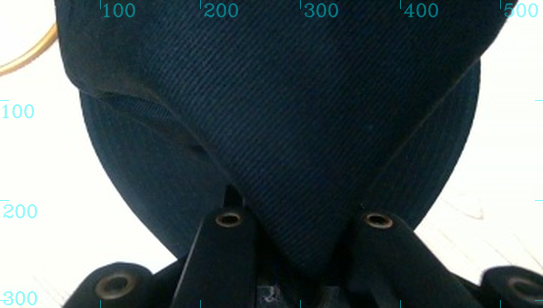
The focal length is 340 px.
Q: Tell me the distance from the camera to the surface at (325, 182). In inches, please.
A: 3.2
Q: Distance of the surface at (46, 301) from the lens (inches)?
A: 8.4
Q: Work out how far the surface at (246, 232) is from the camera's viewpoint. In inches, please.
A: 2.9
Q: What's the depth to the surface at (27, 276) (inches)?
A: 8.3
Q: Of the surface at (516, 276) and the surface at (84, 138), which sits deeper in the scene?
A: surface at (84, 138)
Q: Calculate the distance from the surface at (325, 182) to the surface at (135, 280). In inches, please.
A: 1.8
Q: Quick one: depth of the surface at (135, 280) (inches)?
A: 2.3
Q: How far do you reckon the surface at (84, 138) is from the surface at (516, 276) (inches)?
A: 8.6
